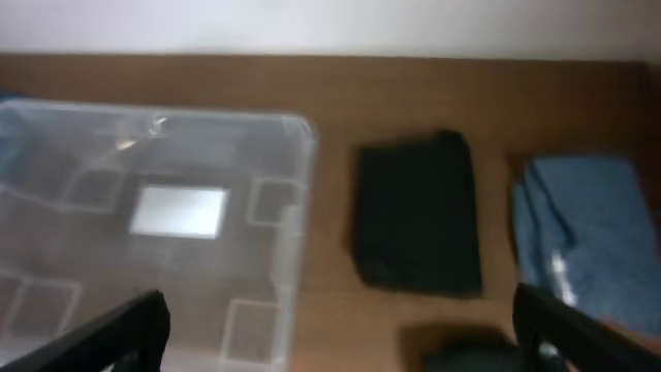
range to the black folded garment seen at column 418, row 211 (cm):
43
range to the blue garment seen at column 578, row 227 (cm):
41
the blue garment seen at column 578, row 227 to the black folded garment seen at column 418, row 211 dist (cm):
19
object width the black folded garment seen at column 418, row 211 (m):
0.16
